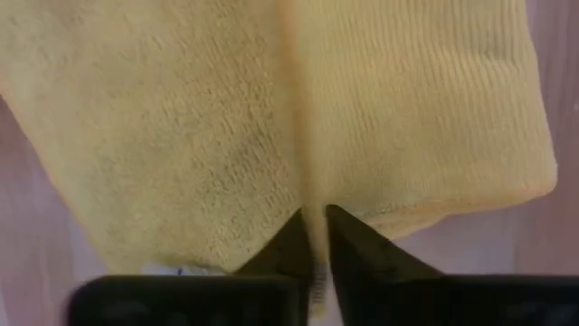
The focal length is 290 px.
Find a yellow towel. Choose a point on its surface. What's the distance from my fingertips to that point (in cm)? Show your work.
Where the fingertips would meet: pixel (319, 215), depth ≈ 10.9 cm
Yellow towel: pixel (172, 94), depth ≈ 10.9 cm
Ahead = object depth − fingertip depth = 10.9 − 10.9 = 0.0 cm
Right of the fingertips ≈ -5.5 cm
Down from the fingertips ≈ -4.5 cm
Distance = √(ahead² + right² + down²) = √(0.0² + (-5.5)² + (-4.5)²) = 7.1 cm
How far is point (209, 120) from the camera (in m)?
0.109
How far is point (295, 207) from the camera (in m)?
0.111
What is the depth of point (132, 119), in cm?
11.2
